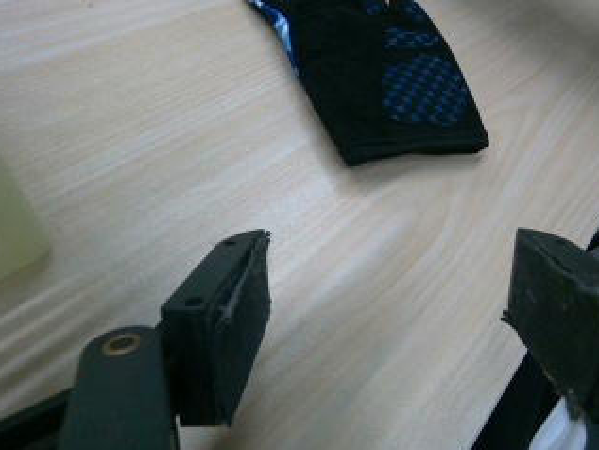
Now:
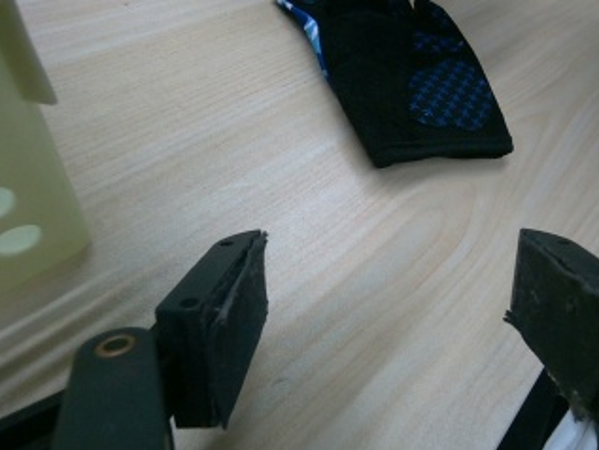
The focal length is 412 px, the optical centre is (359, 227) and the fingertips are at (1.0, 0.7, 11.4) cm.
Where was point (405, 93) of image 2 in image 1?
[377, 90]
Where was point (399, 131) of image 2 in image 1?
[371, 128]
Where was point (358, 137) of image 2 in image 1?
[329, 135]
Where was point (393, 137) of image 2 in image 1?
[365, 134]
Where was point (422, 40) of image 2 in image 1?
[396, 36]
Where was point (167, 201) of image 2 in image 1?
[131, 205]
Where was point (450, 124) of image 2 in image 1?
[424, 120]
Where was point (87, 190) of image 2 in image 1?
[48, 196]
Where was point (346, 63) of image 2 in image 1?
[317, 60]
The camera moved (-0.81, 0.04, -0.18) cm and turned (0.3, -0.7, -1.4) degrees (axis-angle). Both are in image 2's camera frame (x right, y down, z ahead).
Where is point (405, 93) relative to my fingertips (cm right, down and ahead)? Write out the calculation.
In image 1: (377, 90)
Lens distortion: small
Without the rotation = (377, 90) rotated by (-0.3, 0.7, 1.4) degrees = (385, 93)
Disparity in x = 385 − 405 = -20 px
Pixels from centre = 385 − 359 = 26 px
Depth = (focal length × move right − pixels from centre × move ahead) / disparity = (412 × (-0.81) − 26 × (-0.18)) / (-20) = (-333.72 − (-4.68)) / (-20) = -329.04 / (-20) = 16.5 cm
Right of the camera = (x − centre x) × depth / focal length = (405 − 359) × 16.5 / 412 = 1.8 cm
Down from the camera = (y − centre y) × depth / focal length = (93 − 227) × 16.5 / 412 = -5.4 cm
From the fingertips = (right, down, depth) − fingertips = (1.8, -5.4, 16.5) − (1.0, 0.7, 11.4) = (0.8, -6.1, 5.1) cm
Would closing now pinch that exact spot? no
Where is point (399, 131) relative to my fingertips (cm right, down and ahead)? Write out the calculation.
In image 1: (371, 128)
Lens distortion: small
Without the rotation = (371, 128) rotated by (-0.3, 0.7, 1.4) degrees = (378, 131)
Disparity in x = 378 − 399 = -21 px
Pixels from centre = 378 − 359 = 19 px
Depth = (focal length × move right − pixels from centre × move ahead) / disparity = (412 × (-0.81) − 19 × (-0.18)) / (-21) = (-333.72 − (-3.42)) / (-21) = -330.3 / (-21) = 15.7 cm
Right of the camera = (x − centre x) × depth / focal length = (399 − 359) × 15.7 / 412 = 1.5 cm
Down from the camera = (y − centre y) × depth / focal length = (131 − 227) × 15.7 / 412 = -3.7 cm
From the fingertips = (right, down, depth) − fingertips = (1.5, -3.7, 15.7) − (1.0, 0.7, 11.4) = (0.5, -4.4, 4.3) cm
Would closing now pinch that exact spot? no
